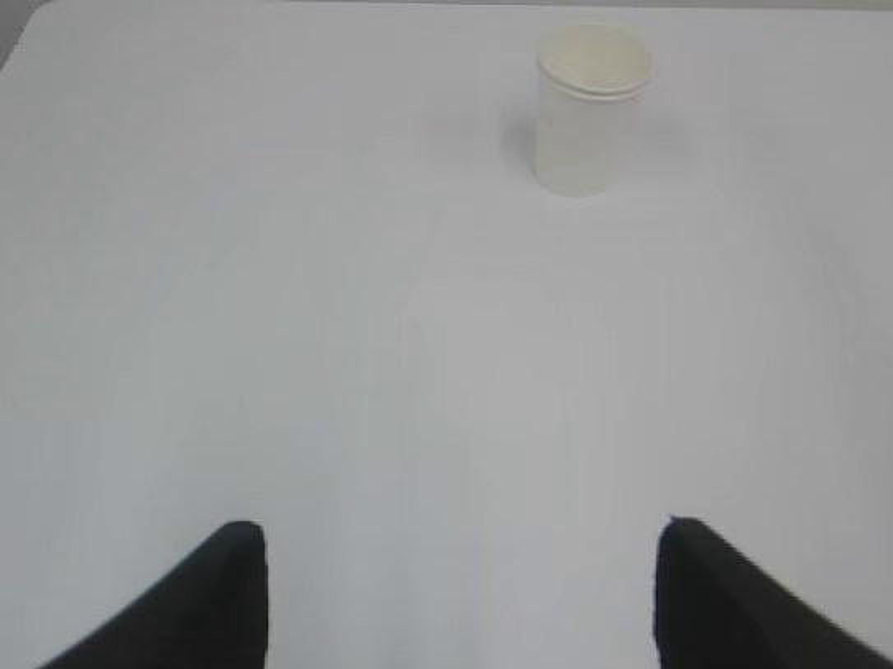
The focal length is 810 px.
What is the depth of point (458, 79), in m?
0.612
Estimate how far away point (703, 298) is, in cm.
47.9
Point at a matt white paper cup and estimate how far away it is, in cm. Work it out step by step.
Location: (596, 66)
Endpoints: (539, 110), (634, 111)
Apparent size = √((634 - 539)² + (111 - 110)²) = 95 px
Physical size ≈ 5.7 cm
Distance = focal length · physical size / apparent size = 810 · 5.7 / 95 = 48.6 cm
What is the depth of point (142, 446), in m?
0.405
